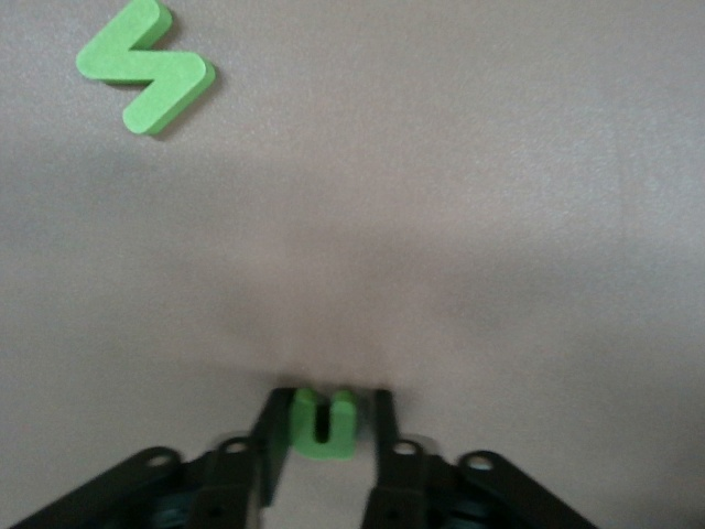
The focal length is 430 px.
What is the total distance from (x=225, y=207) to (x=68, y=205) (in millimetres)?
54

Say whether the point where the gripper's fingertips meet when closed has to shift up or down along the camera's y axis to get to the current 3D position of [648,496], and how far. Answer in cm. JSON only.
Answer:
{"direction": "down", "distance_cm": 2.4}

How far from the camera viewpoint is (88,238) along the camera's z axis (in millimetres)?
146

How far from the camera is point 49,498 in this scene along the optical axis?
0.168 metres

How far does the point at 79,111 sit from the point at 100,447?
0.404 feet

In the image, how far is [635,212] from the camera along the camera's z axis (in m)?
0.140

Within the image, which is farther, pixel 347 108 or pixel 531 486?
pixel 347 108

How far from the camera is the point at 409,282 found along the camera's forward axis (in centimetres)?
14.7

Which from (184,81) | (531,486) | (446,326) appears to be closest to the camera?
(531,486)

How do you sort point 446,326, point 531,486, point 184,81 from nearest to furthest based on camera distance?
point 531,486
point 184,81
point 446,326

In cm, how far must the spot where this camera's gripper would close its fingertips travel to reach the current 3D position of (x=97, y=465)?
9.1

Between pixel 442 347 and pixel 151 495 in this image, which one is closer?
pixel 151 495

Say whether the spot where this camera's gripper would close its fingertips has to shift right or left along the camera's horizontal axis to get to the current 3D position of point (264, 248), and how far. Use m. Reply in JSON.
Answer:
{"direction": "left", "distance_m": 0.021}

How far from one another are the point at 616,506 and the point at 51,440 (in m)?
0.218

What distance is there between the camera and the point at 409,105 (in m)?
0.135

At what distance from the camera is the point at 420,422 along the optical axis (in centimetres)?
15.7

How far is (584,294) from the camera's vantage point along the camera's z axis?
146mm

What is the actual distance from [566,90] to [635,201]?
43mm

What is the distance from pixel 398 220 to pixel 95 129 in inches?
4.10

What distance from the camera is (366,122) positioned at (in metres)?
0.136

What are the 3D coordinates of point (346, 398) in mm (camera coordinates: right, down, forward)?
(-3, 46, 152)

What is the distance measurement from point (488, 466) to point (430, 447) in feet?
0.180

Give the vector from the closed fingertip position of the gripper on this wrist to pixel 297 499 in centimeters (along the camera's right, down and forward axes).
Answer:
(-1.2, 2.8, 0.1)

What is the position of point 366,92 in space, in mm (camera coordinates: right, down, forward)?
(3, -56, 134)

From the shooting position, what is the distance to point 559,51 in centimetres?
13.1

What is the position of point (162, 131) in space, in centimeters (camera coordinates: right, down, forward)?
(-6.3, -4.5, 13.8)

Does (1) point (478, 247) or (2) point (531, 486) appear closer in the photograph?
(2) point (531, 486)
